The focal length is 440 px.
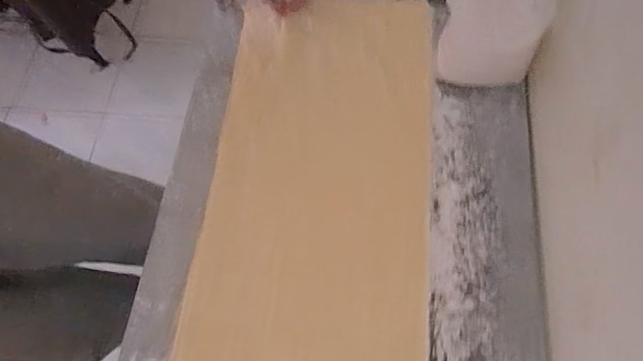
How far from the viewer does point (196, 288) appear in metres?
0.45

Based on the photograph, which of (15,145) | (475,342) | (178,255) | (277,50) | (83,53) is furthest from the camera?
(83,53)

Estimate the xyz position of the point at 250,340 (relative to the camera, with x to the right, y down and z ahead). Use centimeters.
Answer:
(-6.5, 14.9, 42.9)

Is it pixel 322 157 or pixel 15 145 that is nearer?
pixel 322 157

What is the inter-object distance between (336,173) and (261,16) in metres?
0.21

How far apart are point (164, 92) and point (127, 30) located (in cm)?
24.3

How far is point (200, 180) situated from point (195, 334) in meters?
0.15

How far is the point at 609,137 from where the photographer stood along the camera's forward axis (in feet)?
1.50

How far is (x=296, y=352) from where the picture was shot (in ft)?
1.39

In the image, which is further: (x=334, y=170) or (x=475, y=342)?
(x=334, y=170)

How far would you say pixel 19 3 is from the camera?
1301mm

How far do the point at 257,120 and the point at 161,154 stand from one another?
1.03 m

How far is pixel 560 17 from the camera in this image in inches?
17.13

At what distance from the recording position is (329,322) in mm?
431

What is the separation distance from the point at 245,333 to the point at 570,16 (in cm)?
45.0

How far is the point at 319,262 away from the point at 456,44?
28.4cm

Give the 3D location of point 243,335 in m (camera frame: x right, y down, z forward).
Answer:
(-0.072, 0.145, 0.431)

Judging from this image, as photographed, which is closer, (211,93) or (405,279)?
(405,279)

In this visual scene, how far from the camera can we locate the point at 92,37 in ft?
4.81

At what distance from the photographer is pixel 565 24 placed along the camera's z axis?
437 mm

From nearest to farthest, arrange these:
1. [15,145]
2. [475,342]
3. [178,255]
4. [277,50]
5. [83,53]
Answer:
[475,342]
[178,255]
[277,50]
[15,145]
[83,53]

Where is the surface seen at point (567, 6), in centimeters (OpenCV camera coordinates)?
(24.9, -17.7, 42.6)

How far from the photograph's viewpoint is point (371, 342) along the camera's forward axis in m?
0.42
